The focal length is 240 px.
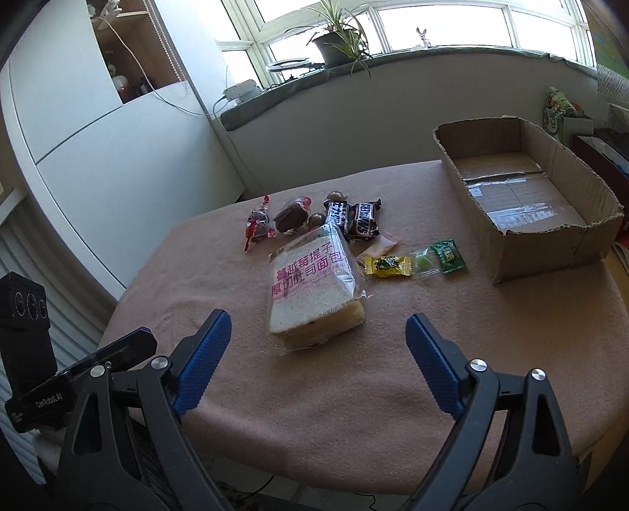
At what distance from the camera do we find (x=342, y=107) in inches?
25.74

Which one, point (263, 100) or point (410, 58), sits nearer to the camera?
point (410, 58)

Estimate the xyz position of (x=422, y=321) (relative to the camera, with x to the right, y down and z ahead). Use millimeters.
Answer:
(46, 32, 95)

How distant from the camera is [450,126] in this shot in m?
0.297

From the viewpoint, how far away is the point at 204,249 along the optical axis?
0.407 meters

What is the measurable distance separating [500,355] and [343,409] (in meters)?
0.123

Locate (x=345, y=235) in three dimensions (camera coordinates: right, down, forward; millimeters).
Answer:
(33, -15, 280)

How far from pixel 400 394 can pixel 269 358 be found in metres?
0.120

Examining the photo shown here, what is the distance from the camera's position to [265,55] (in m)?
1.109

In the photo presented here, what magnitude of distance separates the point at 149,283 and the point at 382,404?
0.462 metres

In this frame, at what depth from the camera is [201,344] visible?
0.265ft

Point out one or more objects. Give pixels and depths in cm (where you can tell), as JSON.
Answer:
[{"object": "white cabinet", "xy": [98, 157]}, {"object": "table", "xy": [511, 334], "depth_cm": 13.3}, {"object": "empty cardboard box", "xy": [523, 189]}, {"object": "potted plant", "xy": [336, 43]}, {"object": "red-wrapped sweet", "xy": [258, 224], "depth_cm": 33.4}, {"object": "yellow candy", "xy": [387, 265], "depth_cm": 22.5}]

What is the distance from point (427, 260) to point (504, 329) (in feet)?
0.322

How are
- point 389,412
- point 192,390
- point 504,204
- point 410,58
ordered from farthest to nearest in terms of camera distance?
point 410,58
point 504,204
point 389,412
point 192,390

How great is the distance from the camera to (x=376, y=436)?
12.4cm

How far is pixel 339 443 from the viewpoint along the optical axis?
12.8 centimetres

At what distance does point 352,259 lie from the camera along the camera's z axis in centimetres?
22.2

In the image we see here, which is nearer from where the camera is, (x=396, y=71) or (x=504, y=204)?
(x=504, y=204)
